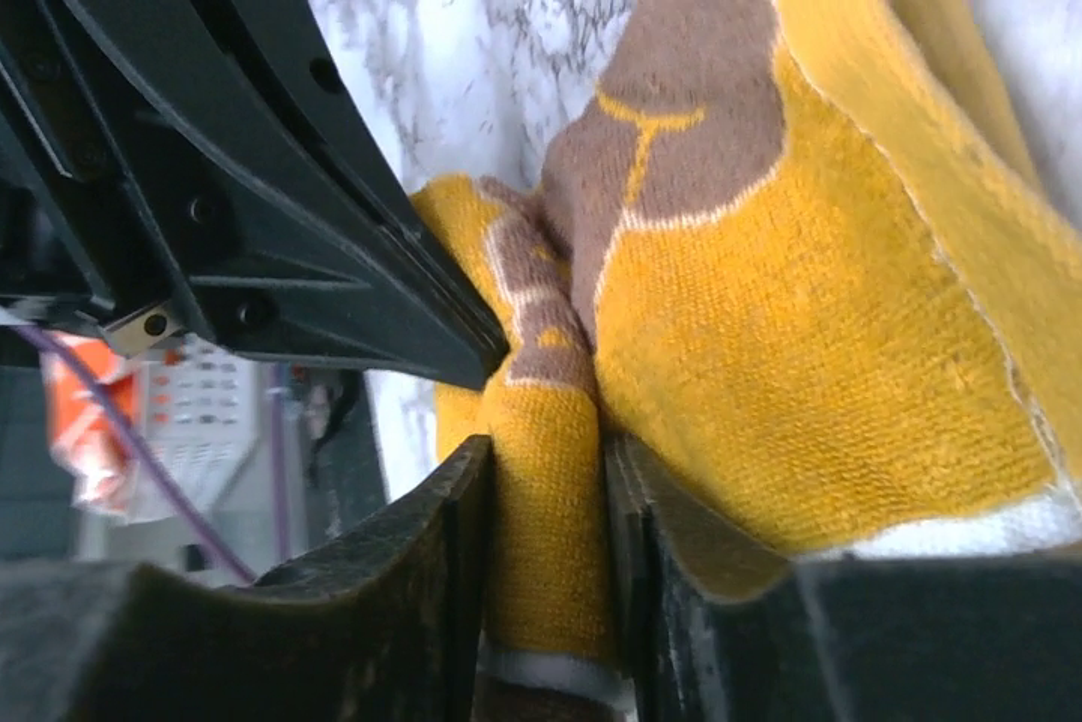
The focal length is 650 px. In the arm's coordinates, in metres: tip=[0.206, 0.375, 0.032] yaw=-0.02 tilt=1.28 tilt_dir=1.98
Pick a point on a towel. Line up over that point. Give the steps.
Towel: pixel (791, 282)
Spot straight below the gripper: (558, 446)
Error right in the picture ≈ 0.062 m
Error up in the picture ≈ 0.024 m
Picture right, in the arm's axes = (cos(yaw), sin(yaw)) = (cos(-0.02), sin(-0.02)) = (1.000, -0.020)
Picture up, in the arm's axes = (-sin(yaw), cos(yaw)) = (0.020, 1.000)
Move = error right × picture right + error up × picture up = 0.062 × (1.000, -0.020) + 0.024 × (0.020, 1.000) = (0.062, 0.023) m
New position = tip + move = (0.206, 0.375) + (0.062, 0.023) = (0.268, 0.398) m
Distance to move = √(0.062² + 0.023²) = 0.066 m
Lined up already (within 0.02 m)? 0.066 ≥ 0.02, so no
